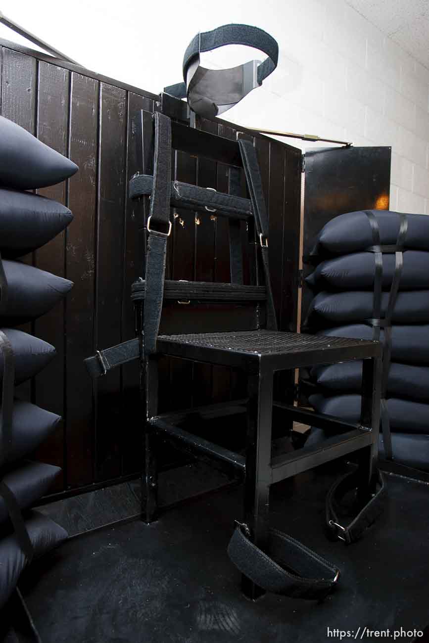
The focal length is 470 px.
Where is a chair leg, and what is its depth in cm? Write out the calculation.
Location: (259, 465)
Opposite edges: (253, 598), (261, 370)
Size in pixels = √((261 − 253)² + (598 − 370)²) = 228 px
Real size ≈ 44.1 cm
Distance from the camera = focal length × real size ÷ size in pixels = 470 × 44.1 ÷ 228 = 90.9 cm
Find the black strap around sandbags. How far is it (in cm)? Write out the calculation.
Location: (389, 310)
Opposite edges: (373, 214), (387, 457)
Size in pixels = √((387 − 373)² + (457 − 214)²) = 243 px
Real size ≈ 79.3 cm
Distance from the camera = focal length × real size ÷ size in pixels = 470 × 79.3 ÷ 243 = 153.4 cm
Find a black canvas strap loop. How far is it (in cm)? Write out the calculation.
Location: (157, 231)
Opposite edges: (151, 353), (165, 115)
Size in pixels = √((165 − 151)² + (353 − 115)²) = 238 px
Real size ≈ 57.8 cm
Distance from the camera = focal length × real size ÷ size in pixels = 470 × 57.8 ÷ 238 = 114.1 cm
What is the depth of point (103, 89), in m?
1.300
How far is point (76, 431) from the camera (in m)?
1.280
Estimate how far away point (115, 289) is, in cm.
134.7
